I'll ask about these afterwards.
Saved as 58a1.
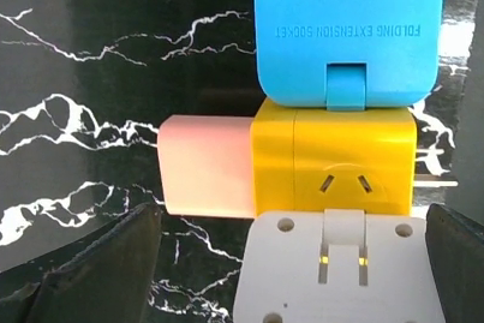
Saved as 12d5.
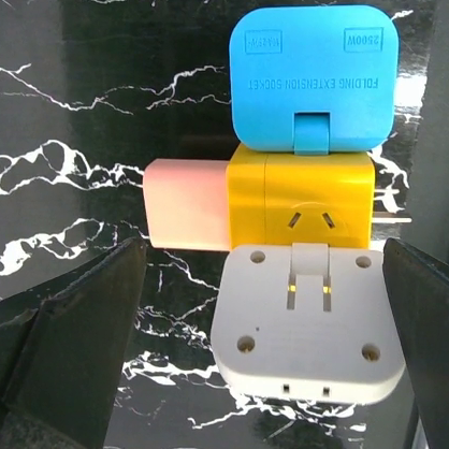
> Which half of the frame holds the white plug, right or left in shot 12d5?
right
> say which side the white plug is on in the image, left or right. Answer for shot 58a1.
right
